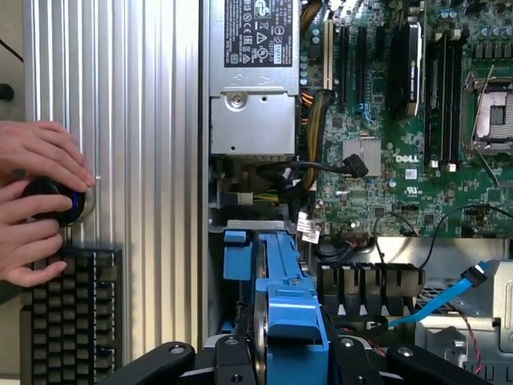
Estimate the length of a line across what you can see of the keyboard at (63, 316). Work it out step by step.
Actual size: about 12.5 cm
Edges: (19, 316), (121, 316)
Size in the image = 121 - 19 = 102 px
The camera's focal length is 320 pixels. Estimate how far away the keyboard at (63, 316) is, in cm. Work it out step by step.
Distance from the camera = focal length * actual size / size in the image = 320 * 12.5 / 102 = 39.2 cm
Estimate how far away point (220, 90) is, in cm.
23.5
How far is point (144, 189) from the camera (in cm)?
41.6
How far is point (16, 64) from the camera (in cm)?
133.1
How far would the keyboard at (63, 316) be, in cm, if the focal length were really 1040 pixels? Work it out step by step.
Distance from the camera = focal length * actual size / size in the image = 1040 * 12.5 / 102 = 127.5 cm
